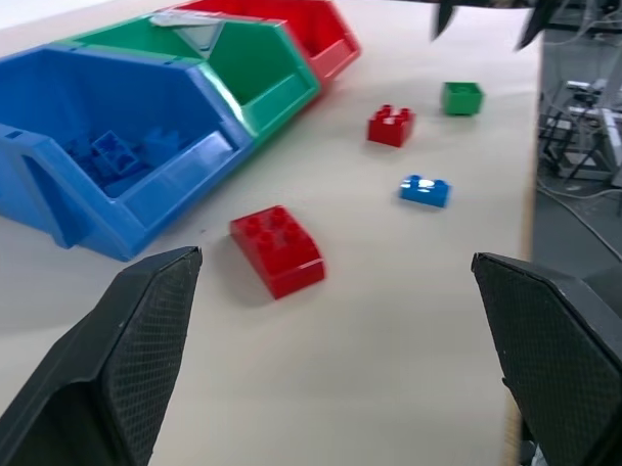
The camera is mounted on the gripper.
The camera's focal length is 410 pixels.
Which has the larger distance to the camera, the spot at pixel <445, 96> or the spot at pixel <128, 461>?
The spot at pixel <445, 96>
Quick one: the spot at pixel <210, 152> or the spot at pixel <131, 255>, which is farther out from the camera?
The spot at pixel <210, 152>
Report the depth value at the spot at pixel <535, 412>.
Around 0.075 metres
Can you tell how far the spot at pixel <519, 125> is from the camera?
Around 0.355 metres
I'm wondering how far the spot at pixel <383, 208> is from the spot at pixel <210, 152>.
Around 0.116 metres
